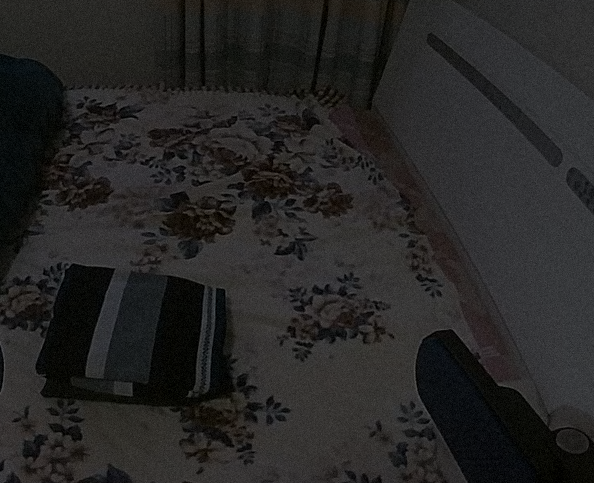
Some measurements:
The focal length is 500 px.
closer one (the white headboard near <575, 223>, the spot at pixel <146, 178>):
the white headboard near <575, 223>
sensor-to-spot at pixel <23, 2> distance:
51.1 in
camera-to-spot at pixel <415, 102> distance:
52.5 in
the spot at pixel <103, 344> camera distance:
26.2 in
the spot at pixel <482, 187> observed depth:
41.3 in
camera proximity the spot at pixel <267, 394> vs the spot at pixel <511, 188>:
the spot at pixel <267, 394>
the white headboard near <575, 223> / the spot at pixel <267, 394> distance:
23.8 in
